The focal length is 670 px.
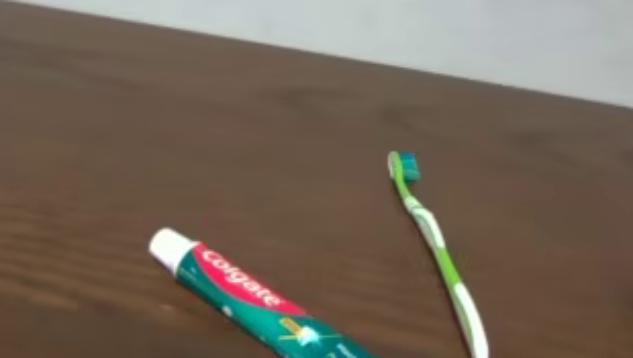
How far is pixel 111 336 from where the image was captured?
31.1 centimetres

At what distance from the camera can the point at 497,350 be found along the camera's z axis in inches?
13.26

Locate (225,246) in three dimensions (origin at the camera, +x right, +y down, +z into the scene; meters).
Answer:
(-0.050, 0.038, 0.375)

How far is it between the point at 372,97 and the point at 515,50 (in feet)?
0.488

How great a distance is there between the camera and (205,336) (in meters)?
0.319

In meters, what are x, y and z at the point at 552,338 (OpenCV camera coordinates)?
(0.126, 0.085, 0.349)

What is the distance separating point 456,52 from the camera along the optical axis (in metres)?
0.601

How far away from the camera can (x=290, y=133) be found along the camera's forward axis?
487 millimetres

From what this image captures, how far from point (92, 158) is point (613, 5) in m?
0.445

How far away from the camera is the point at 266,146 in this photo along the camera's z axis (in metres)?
0.468

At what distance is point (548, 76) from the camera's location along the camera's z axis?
606mm

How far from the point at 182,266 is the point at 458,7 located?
14.40 inches

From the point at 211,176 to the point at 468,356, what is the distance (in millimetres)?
195

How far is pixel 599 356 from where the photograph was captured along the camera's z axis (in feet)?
1.128

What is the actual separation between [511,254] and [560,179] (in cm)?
11.5

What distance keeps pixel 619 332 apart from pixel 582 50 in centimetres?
31.3

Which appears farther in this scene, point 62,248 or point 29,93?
point 29,93

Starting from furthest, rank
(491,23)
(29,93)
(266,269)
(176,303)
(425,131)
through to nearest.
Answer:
(491,23) > (425,131) > (29,93) > (266,269) > (176,303)

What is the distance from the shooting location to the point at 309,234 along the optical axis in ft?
1.294

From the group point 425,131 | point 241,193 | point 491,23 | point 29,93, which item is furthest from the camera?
point 491,23

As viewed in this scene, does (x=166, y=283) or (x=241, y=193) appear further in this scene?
(x=241, y=193)

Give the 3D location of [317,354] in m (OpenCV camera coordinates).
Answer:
(0.001, 0.079, 0.302)
